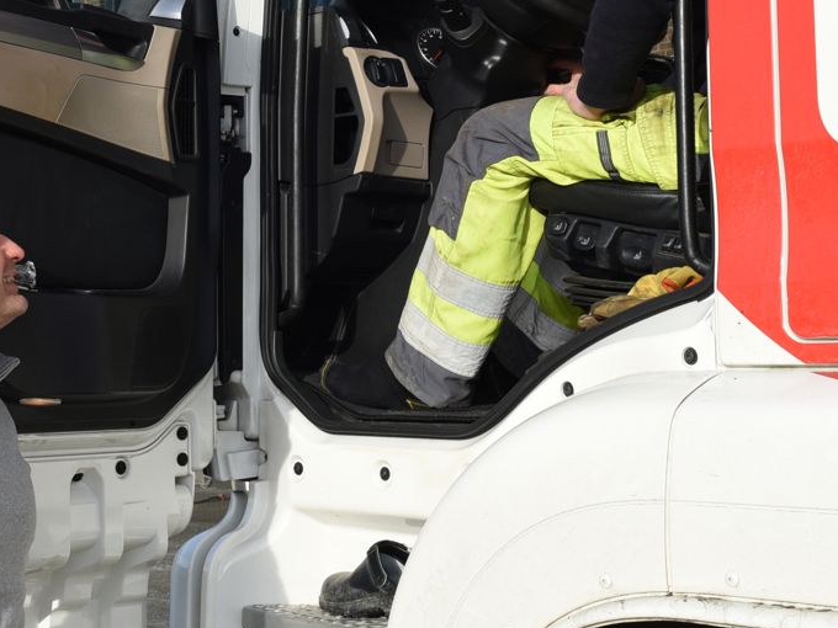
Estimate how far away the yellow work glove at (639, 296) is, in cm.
257.2
